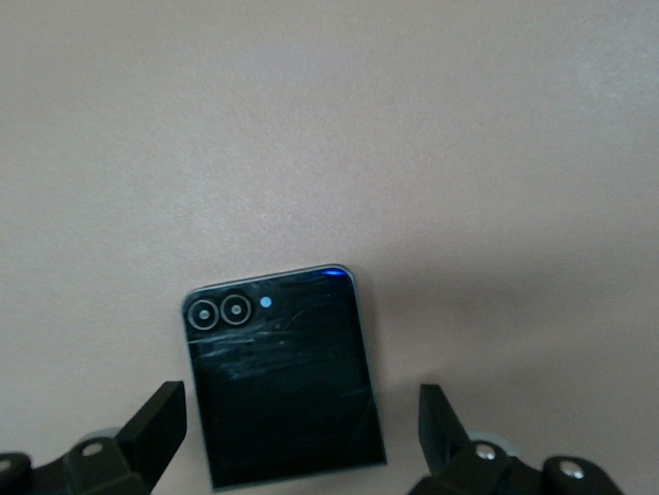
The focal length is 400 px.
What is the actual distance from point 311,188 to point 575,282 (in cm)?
11.9

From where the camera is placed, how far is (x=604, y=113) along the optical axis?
0.168 meters

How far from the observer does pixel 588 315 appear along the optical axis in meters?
0.168

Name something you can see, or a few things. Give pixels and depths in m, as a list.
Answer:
- phone (282,376): 0.161 m

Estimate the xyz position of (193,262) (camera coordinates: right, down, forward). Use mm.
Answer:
(-61, 6, 175)

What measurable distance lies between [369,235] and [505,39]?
103mm

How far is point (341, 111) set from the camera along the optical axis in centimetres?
17.3

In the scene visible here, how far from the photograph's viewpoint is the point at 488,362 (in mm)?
169

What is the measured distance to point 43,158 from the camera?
0.178 m

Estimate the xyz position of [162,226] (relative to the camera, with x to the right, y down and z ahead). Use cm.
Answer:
(-7.5, -1.0, 17.6)

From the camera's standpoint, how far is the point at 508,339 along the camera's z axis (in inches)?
6.66

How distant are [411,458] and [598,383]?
3.38 inches

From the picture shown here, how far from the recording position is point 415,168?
6.74 inches

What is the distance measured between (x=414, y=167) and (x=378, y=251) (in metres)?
0.039

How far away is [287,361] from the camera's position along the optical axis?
0.161 m
